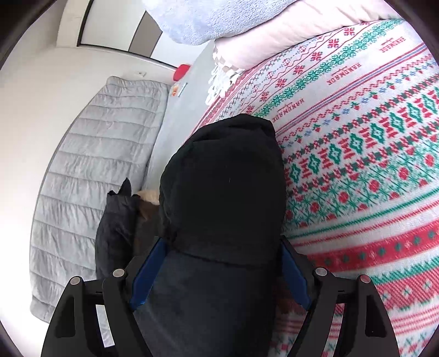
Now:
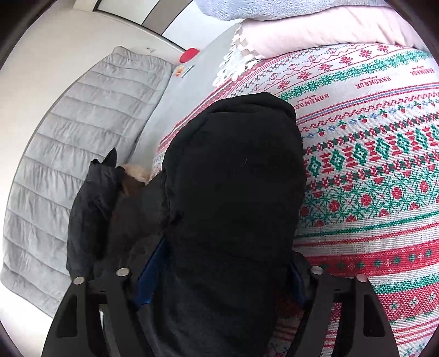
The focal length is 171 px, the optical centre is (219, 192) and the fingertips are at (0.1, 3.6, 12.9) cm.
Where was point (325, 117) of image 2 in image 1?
[302, 123]
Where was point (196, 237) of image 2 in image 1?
[191, 246]
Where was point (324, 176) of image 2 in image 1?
[304, 181]
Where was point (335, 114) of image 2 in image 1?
[310, 118]
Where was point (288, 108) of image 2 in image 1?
[264, 123]
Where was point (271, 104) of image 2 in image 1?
[249, 123]
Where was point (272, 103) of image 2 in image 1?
[250, 122]
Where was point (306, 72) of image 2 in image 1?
[282, 79]
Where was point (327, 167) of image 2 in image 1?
[305, 172]
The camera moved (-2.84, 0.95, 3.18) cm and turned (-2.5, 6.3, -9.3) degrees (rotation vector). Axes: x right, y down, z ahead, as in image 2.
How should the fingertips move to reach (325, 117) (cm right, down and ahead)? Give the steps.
In image 1: (302, 123)
Lens distortion: too large to triangulate
Depth by eye ~ 15.5 cm
Right of the camera ~ 12.2 cm
Down from the camera ~ -8.6 cm
From the fingertips = (right, down, depth) - fingertips = (12.2, -8.6, 15.5) - (0.1, 3.6, 12.9) = (12.1, -12.2, 2.6) cm
Would closing now pinch that exact spot? no
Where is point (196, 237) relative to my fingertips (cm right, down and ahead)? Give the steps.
In image 1: (191, 246)
Lens distortion: small
With the camera's turn undone = (191, 246) rotated by (2.5, -6.3, 9.3) degrees = (164, 232)
Shift in x = 164 - 196 = -32 px
Pixels from centre = 164 - 219 = -55 px
Depth = (focal length * move right - pixels from centre * move ahead) / shift = (171 * (-2.84) - (-55) * 3.18) / (-32) = (-485.64 - (-174.9)) / (-32) = -310.74 / (-32) = 9.7 cm
Right of the camera ~ -1.4 cm
Down from the camera ~ 2.7 cm
From the fingertips = (right, down, depth) - fingertips = (-1.4, 2.7, 9.7) - (0.1, 3.6, 12.9) = (-1.5, -0.9, -3.2) cm
Would closing now pinch that exact spot? maybe
